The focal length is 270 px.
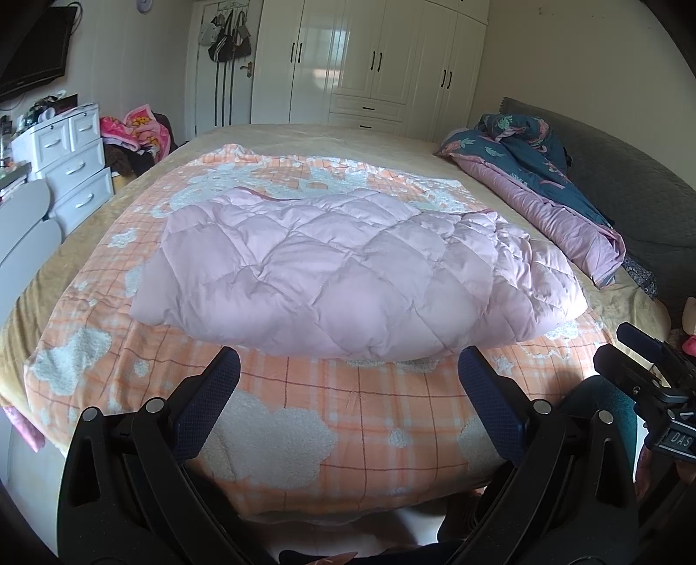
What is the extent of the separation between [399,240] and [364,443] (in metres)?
0.214

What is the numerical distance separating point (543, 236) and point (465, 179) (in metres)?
0.479

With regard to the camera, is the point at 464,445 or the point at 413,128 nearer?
the point at 464,445

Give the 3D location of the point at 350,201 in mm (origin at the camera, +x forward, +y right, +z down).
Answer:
(360, 4, -104)

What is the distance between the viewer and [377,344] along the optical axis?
23.4cm

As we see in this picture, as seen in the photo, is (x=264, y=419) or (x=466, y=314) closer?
(x=264, y=419)

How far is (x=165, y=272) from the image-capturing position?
0.193m

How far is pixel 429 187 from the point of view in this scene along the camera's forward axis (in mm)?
812

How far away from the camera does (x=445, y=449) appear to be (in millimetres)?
220

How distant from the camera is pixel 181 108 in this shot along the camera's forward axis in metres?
2.313

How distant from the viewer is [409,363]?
29.1cm

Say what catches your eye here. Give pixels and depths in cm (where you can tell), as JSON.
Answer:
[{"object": "grey headboard", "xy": [627, 183]}, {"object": "pale pink quilted puffer garment", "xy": [348, 274], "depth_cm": 23.9}, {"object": "orange checked blanket", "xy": [331, 417], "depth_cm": 23.1}]

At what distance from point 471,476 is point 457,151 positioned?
138.8 centimetres

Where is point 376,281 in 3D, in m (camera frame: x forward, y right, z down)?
(0.239, 0.026, 0.005)

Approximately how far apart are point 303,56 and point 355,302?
2772 millimetres

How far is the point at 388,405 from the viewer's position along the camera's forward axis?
0.816ft

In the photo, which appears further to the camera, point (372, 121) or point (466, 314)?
point (372, 121)

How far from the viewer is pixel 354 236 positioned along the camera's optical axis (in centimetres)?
27.9
